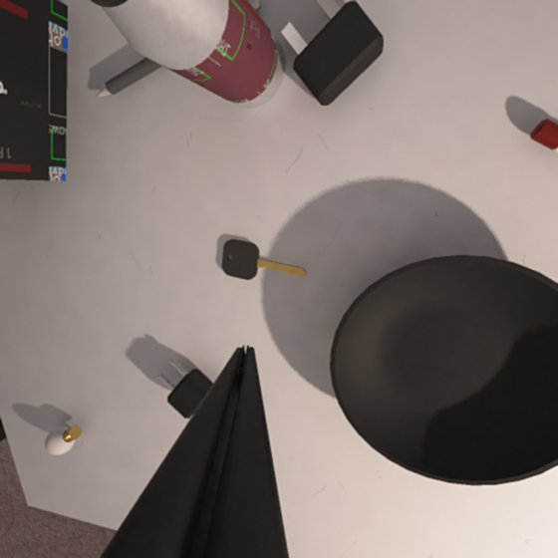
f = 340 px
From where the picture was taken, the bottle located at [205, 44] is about 131 millimetres away.
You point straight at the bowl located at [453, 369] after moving 115 millimetres right and 56 millimetres down.
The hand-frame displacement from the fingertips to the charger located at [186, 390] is 58 millimetres left, 98 millimetres down and 95 millimetres forward.
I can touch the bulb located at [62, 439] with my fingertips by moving 193 millimetres left, 187 millimetres down and 129 millimetres forward.
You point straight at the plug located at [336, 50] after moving 38 millimetres right and 113 millimetres up.
